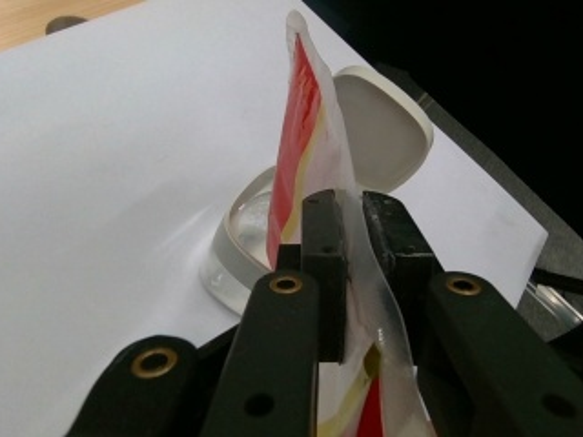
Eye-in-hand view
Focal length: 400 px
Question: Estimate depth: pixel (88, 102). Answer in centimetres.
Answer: It's 34.6 centimetres away.

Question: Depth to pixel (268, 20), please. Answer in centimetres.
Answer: 46.4 centimetres from the camera.

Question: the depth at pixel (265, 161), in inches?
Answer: It's 15.0 inches away.

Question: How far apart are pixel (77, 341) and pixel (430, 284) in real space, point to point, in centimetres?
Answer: Best guess: 26.9 centimetres.

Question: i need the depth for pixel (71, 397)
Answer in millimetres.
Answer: Somewhere near 256 millimetres.

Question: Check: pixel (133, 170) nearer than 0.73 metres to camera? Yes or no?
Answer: yes

